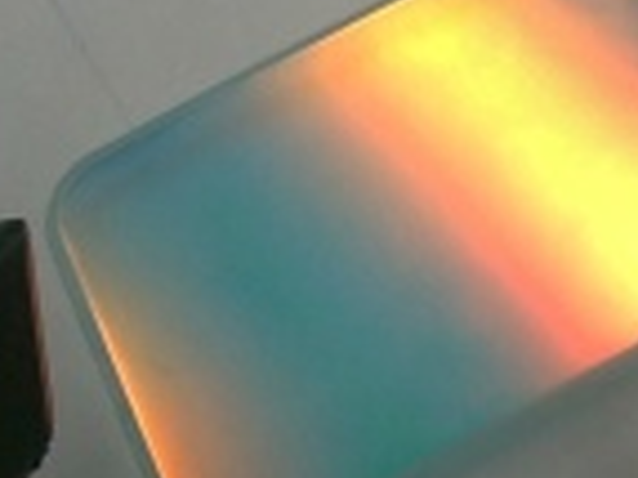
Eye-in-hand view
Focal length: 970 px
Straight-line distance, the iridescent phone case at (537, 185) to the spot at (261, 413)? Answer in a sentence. The 3D distance between the iridescent phone case at (537, 185) and the spot at (261, 413) comes to 2.2 inches.
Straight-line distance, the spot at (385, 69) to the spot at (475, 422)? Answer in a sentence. The 3D distance between the spot at (385, 69) and the spot at (475, 422) comes to 2.4 inches.
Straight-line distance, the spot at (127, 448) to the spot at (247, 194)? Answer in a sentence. The 3D distance between the spot at (127, 448) and the spot at (247, 194) comes to 1.8 inches.
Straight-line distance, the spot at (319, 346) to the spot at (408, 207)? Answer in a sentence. The 3D distance between the spot at (319, 346) and the spot at (408, 207) comes to 1.0 inches.
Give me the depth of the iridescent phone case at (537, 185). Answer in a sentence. Measured from the camera, the iridescent phone case at (537, 185) is 6.0 inches away.
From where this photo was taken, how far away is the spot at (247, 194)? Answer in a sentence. The camera's distance to the spot at (247, 194) comes out to 6.4 inches.
